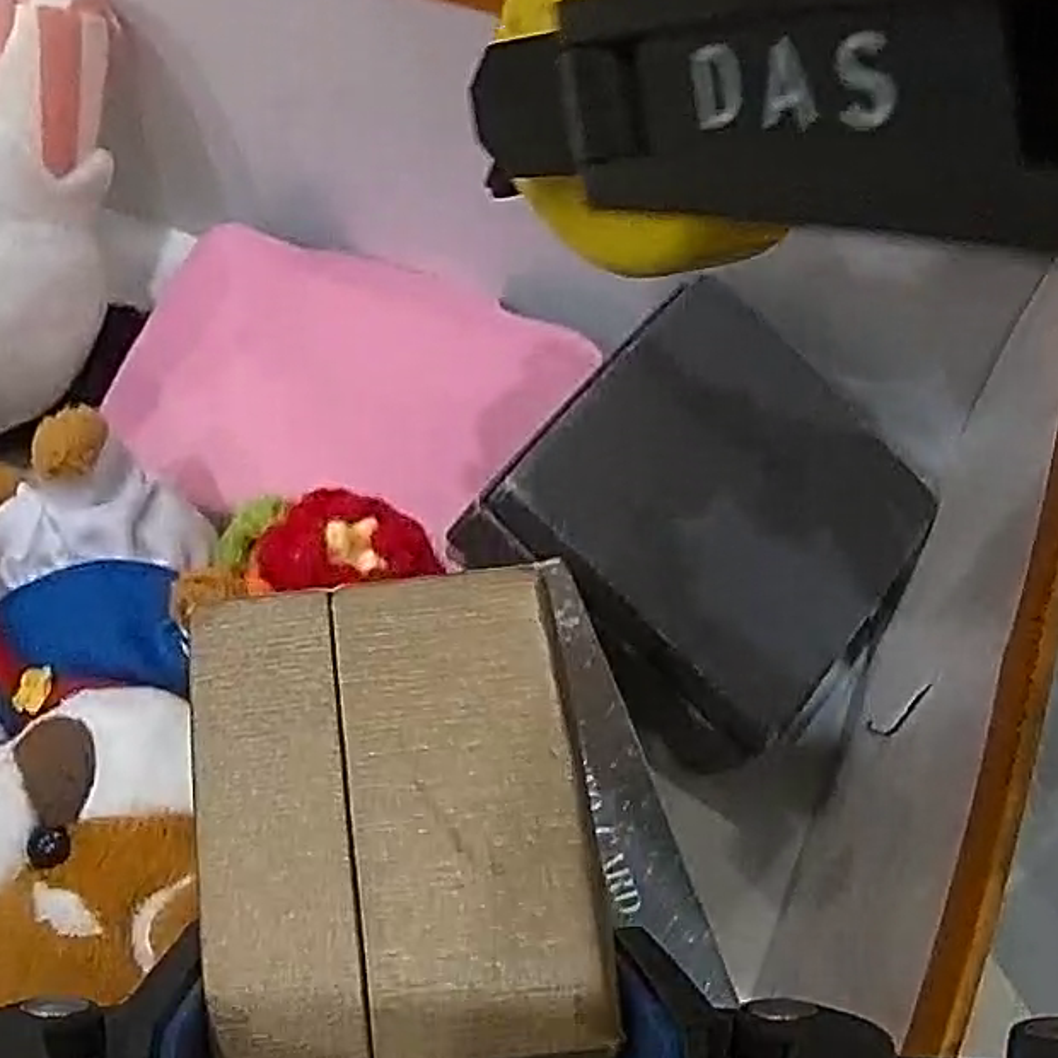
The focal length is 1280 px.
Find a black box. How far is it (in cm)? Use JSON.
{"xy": [731, 523], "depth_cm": 23.5}
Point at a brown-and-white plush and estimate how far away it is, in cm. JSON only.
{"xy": [67, 838], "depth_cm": 17.6}
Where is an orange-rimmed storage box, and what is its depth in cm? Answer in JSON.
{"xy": [304, 45], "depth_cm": 25.0}
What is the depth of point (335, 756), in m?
0.138
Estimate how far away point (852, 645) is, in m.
0.250
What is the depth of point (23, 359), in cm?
25.1
